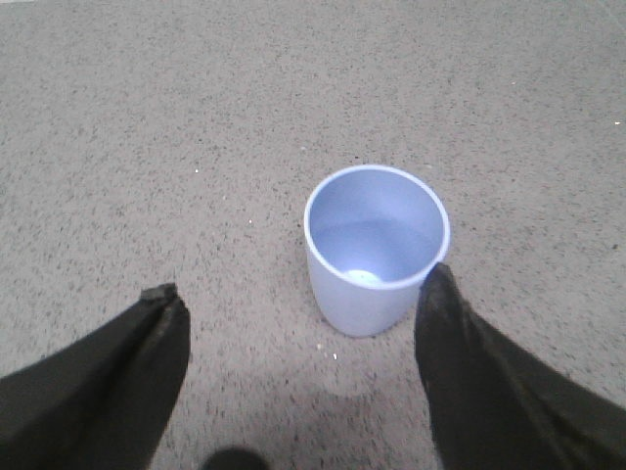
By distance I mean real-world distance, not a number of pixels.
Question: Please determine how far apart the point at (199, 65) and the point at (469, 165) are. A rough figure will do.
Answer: 0.29m.

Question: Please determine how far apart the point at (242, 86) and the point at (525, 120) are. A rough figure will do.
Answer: 0.27m.

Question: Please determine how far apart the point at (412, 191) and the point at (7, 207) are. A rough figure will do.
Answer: 0.32m.

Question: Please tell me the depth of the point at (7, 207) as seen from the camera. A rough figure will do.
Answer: 0.39m.

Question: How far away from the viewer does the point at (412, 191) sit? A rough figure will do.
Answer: 0.28m.

